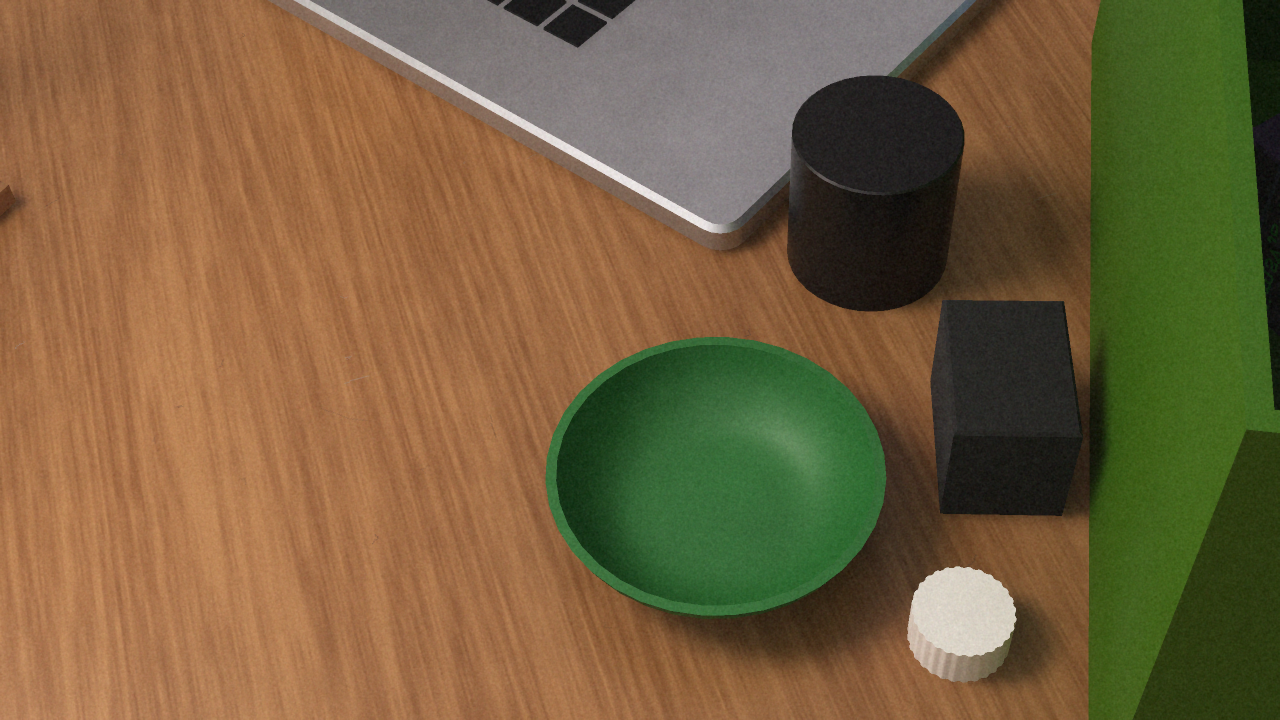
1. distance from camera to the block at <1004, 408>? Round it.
0.47 m
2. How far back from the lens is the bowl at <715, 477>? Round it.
0.50 m
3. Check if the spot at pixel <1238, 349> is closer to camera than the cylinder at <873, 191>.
yep
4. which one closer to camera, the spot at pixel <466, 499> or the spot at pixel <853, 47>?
the spot at pixel <466, 499>
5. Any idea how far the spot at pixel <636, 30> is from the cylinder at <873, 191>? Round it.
0.15 m
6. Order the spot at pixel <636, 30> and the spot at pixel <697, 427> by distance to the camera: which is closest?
the spot at pixel <697, 427>
